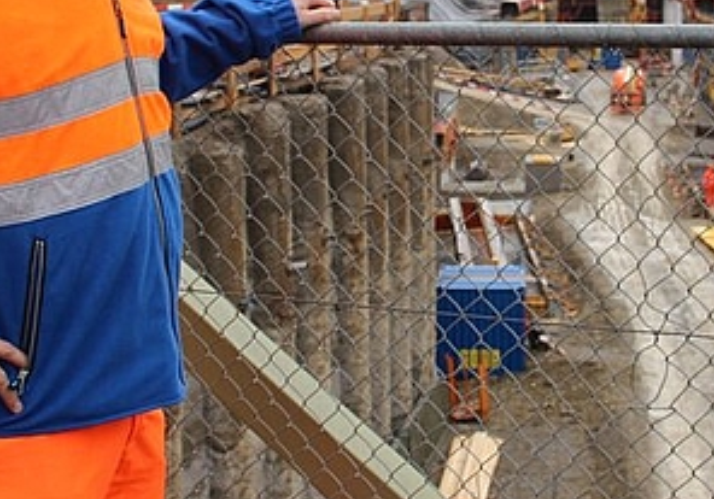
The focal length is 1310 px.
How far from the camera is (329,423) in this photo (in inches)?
119

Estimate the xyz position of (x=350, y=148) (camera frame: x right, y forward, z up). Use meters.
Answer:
(-0.06, 13.04, 1.00)

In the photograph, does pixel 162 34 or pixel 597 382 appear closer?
pixel 162 34

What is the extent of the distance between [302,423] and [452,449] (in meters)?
12.3

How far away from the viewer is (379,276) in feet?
47.8

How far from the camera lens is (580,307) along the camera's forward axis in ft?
68.2

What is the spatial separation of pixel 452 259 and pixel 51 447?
2025cm

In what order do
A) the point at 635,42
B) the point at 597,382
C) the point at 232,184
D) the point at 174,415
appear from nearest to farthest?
the point at 635,42 < the point at 174,415 < the point at 232,184 < the point at 597,382

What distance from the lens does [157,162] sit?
2.30 meters

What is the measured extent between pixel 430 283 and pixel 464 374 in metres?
1.77

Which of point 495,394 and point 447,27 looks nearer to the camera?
point 447,27

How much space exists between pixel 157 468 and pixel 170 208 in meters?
0.45

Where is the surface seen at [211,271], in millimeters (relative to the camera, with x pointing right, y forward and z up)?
(-1075, 9938, -155)

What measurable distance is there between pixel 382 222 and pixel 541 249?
29.9 ft

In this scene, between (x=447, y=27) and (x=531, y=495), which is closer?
(x=447, y=27)

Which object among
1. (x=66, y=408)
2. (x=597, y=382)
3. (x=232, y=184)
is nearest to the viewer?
(x=66, y=408)

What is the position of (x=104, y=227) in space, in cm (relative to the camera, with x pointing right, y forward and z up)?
(-40, 214, 4)

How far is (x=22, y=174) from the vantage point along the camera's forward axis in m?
2.06

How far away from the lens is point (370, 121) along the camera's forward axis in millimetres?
13811

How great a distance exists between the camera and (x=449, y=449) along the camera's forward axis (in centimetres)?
1550

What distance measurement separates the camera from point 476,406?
54.2 ft

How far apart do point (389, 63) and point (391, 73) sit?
1.16 feet

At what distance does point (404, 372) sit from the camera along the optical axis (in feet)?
53.5
